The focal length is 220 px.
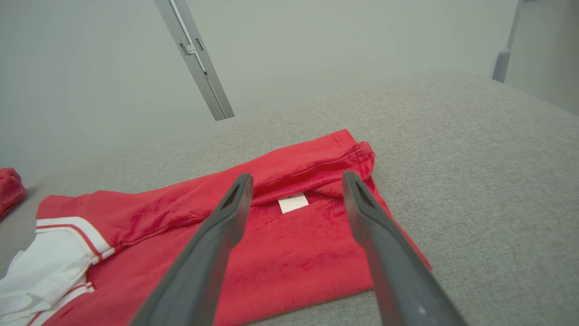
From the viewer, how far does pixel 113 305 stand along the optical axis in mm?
170

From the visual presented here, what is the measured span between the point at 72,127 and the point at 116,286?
0.913 metres

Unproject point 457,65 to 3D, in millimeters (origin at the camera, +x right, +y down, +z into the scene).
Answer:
(572, -328, 734)

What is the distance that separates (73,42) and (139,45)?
0.653 ft

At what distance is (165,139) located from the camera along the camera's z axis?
0.444m

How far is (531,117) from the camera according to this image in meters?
0.246

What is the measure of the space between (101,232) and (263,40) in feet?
2.061

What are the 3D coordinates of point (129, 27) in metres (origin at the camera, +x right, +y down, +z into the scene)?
(-0.457, -0.387, 0.618)

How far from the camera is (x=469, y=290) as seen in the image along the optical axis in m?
0.139

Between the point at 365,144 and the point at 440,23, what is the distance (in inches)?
28.02

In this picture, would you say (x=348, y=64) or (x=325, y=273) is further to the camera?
(x=348, y=64)

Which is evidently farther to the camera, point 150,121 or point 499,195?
point 150,121

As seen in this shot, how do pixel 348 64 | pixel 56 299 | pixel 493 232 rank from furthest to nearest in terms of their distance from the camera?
pixel 348 64, pixel 56 299, pixel 493 232

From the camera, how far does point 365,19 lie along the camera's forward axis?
641 mm

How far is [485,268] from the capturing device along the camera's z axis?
0.145 meters

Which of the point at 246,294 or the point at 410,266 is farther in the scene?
the point at 246,294

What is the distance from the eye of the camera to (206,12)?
0.611 metres

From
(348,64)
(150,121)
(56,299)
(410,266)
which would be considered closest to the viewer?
(410,266)

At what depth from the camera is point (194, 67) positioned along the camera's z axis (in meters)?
0.695

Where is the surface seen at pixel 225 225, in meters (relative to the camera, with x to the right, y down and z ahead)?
(-0.022, 0.022, 0.078)

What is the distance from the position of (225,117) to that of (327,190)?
67.6cm

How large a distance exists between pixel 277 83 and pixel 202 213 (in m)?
0.609

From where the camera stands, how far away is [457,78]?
0.371 m
